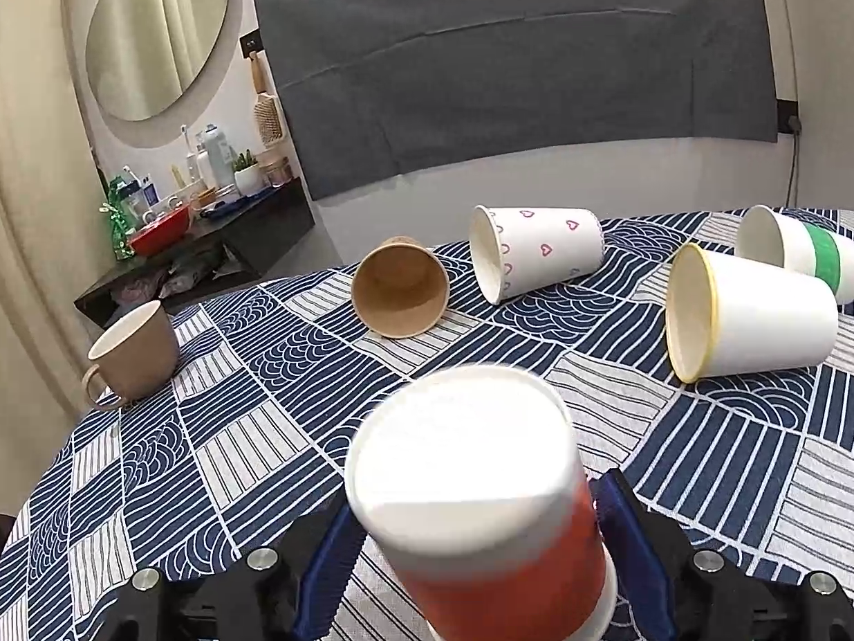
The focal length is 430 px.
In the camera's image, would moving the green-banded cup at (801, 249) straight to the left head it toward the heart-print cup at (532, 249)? Yes.
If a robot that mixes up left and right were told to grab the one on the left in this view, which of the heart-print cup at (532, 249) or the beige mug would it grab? The heart-print cup.
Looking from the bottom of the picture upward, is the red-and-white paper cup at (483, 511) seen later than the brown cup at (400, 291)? No.
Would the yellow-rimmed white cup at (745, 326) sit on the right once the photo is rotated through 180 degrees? No.
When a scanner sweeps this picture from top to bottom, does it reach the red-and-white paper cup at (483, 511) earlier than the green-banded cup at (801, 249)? No.
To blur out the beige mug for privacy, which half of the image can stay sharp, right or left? Right.
